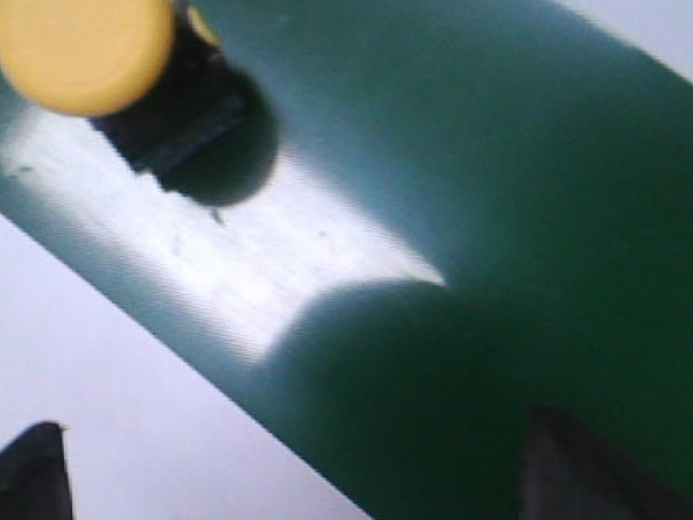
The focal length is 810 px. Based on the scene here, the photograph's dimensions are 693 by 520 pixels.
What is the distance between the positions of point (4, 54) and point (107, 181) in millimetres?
107

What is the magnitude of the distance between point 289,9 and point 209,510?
0.179m

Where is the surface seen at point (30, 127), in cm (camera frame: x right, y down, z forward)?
(-9.2, -3.9, 23.1)

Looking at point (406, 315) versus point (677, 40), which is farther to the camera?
point (677, 40)

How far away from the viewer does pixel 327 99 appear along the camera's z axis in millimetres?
229

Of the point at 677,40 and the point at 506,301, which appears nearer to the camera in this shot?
the point at 506,301

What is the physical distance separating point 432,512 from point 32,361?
16.5 centimetres

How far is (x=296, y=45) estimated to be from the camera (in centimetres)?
23.0

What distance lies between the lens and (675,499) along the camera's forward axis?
89 mm

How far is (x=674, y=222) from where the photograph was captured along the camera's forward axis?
0.222 meters

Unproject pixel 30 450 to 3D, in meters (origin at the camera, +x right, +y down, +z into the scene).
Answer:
(-0.039, 0.024, 0.099)

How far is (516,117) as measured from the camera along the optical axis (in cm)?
22.6

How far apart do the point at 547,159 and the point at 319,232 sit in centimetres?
6.5

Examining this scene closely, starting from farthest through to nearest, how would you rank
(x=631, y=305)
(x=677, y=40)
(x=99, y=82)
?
(x=677, y=40), (x=631, y=305), (x=99, y=82)

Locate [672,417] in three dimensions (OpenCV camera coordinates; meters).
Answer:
(0.085, 0.041, 0.220)

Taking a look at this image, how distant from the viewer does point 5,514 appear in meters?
0.088

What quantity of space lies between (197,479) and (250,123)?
0.139 metres

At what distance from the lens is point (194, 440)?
0.972 ft

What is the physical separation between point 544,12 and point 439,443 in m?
0.121

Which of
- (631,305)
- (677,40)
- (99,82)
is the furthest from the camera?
(677,40)

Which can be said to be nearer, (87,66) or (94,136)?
(87,66)

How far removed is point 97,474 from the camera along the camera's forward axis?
0.297 metres

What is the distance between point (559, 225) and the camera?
0.224 metres
